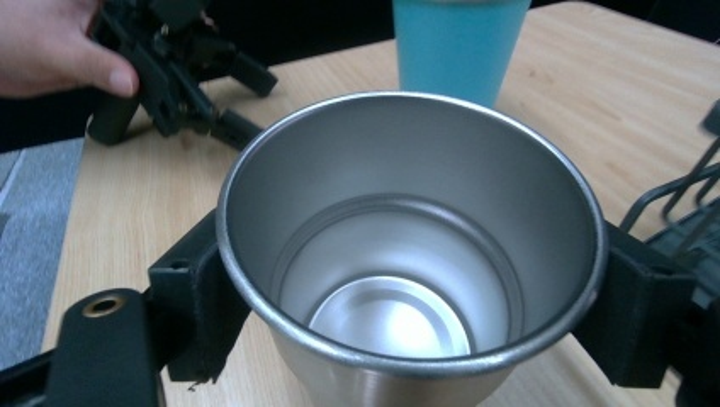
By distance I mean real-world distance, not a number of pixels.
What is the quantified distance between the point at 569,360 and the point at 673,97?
0.916ft

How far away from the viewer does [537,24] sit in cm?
44.1

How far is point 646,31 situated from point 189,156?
19.62 inches

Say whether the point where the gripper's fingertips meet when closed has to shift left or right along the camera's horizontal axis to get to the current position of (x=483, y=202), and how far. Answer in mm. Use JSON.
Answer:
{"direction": "right", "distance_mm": 27}

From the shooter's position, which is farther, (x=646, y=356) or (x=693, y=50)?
(x=693, y=50)

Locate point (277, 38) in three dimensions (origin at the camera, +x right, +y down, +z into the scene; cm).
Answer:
(-21.2, -42.7, 95.1)

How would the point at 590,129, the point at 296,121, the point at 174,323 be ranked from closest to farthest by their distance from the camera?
the point at 174,323 → the point at 296,121 → the point at 590,129

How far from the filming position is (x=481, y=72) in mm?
217

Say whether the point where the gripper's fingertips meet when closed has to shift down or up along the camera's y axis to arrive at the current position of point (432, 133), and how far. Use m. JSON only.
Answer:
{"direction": "up", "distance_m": 0.026}

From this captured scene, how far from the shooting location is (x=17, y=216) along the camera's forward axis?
119.4 cm

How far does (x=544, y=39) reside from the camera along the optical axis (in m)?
0.408

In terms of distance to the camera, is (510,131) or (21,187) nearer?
(510,131)

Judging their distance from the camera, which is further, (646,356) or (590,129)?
(590,129)

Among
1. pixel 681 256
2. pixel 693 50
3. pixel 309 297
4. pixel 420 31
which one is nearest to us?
pixel 309 297

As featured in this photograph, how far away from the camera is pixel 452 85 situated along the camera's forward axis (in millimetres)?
220

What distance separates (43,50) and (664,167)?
40.8 cm

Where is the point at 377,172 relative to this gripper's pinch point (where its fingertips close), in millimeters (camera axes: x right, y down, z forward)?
(-3, -16, 3)

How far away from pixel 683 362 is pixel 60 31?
0.314 m

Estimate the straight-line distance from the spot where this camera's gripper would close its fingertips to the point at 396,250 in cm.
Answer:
2.2

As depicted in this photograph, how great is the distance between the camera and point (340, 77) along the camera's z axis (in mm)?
372

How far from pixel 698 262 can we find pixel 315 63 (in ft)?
1.172

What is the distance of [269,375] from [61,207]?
4.643 feet

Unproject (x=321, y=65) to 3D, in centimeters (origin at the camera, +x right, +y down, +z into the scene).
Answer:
(-4.1, -14.9, 39.7)

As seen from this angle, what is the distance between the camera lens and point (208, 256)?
68 millimetres

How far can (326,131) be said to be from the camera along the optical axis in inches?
3.83

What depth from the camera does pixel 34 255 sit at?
1.071m

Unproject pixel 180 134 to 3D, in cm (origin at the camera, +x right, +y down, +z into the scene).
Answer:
(-15.1, -5.8, 31.2)
